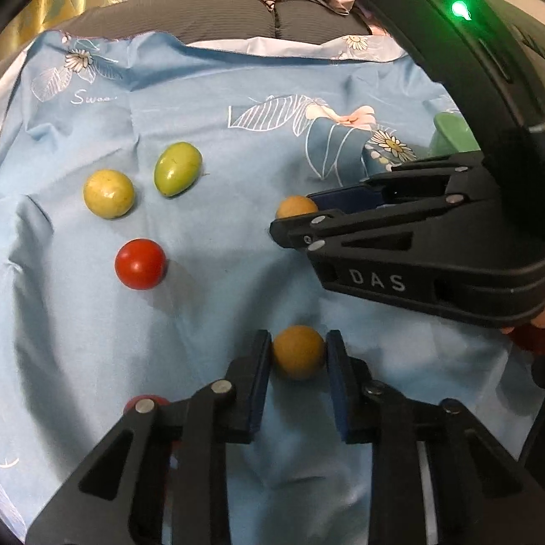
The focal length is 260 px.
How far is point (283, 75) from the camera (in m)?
0.344
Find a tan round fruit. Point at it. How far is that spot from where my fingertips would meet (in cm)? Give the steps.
Where the fingertips would meet: pixel (301, 340), depth ≈ 13.1 cm
Tan round fruit: pixel (299, 345), depth ≈ 10.7 cm
Forward = object depth − fingertip depth = 10.7 − 13.1 = -2.4 cm
Right of the fingertips ≈ -0.1 cm
Down from the fingertips ≈ -0.4 cm
Distance = √(forward² + right² + down²) = √((-2.4)² + (-0.1)² + (-0.4)²) = 2.4 cm
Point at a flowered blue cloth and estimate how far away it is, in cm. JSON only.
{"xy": [229, 271], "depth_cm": 14.5}
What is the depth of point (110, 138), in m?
0.146
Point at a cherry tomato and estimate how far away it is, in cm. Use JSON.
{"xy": [141, 258], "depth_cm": 11.5}
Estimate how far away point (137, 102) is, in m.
0.239
